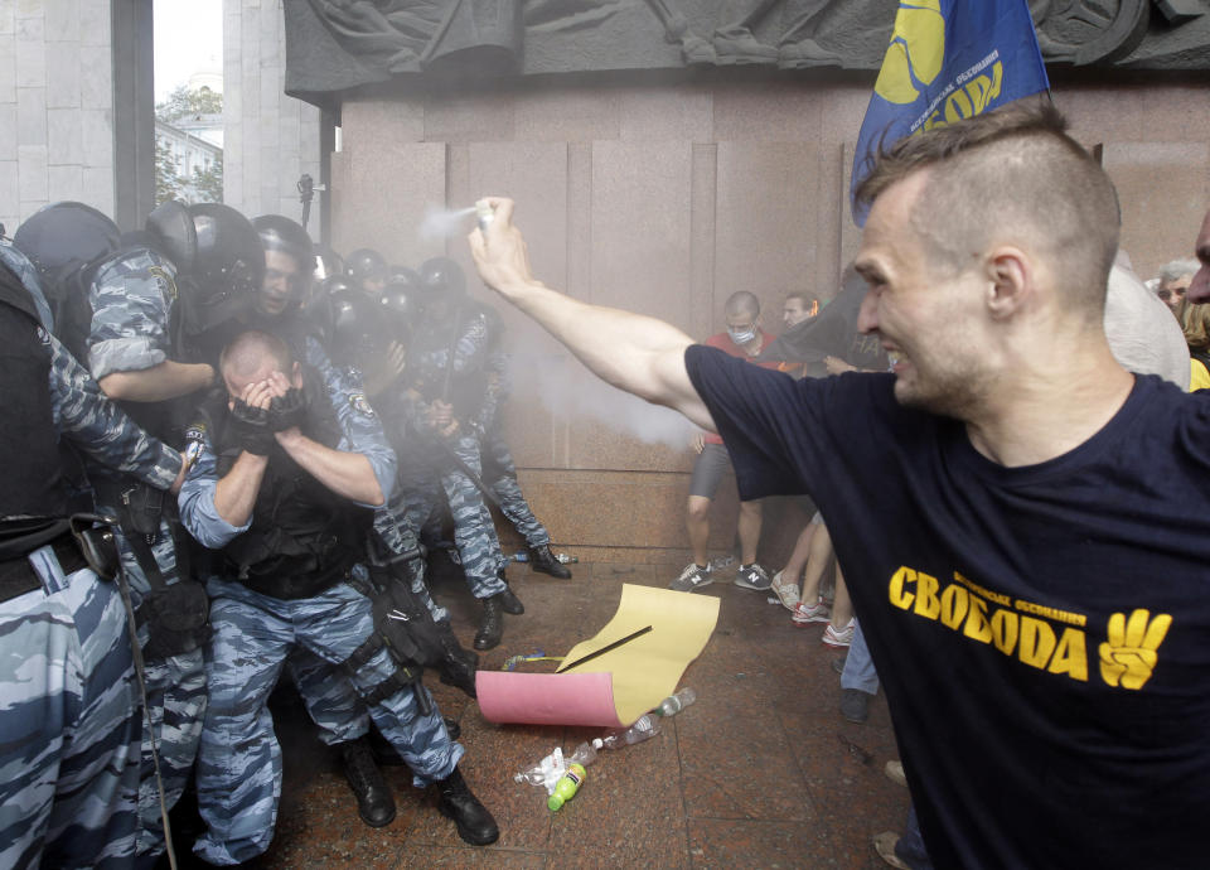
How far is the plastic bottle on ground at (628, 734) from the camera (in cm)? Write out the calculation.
Edge pixels: (602, 748), (660, 718)
Actual span ≈ 30.9 cm
Apparent span = √((660 − 602)² + (748 − 718)²) = 65 px
Focal length ≈ 750 px
Depth = focal length × actual span / apparent span = 750 × 30.9 / 65 = 356.5 cm
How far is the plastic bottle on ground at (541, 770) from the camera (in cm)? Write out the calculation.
Edge pixels: (515, 781), (562, 749)
Actual span ≈ 25.3 cm
Apparent span = √((562 − 515)² + (781 − 749)²) = 57 px
Depth = focal length × actual span / apparent span = 750 × 25.3 / 57 = 332.9 cm
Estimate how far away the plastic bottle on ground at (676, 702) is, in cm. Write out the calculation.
Edge pixels: (656, 715), (694, 691)
Actual span ≈ 23.1 cm
Apparent span = √((694 − 656)² + (715 − 691)²) = 45 px
Depth = focal length × actual span / apparent span = 750 × 23.1 / 45 = 385.0 cm
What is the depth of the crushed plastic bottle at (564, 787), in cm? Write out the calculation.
Edge pixels: (583, 765), (550, 810)
Actual span ≈ 23.9 cm
Apparent span = √((583 − 550)² + (810 − 765)²) = 56 px
Depth = focal length × actual span / apparent span = 750 × 23.9 / 56 = 320.1 cm
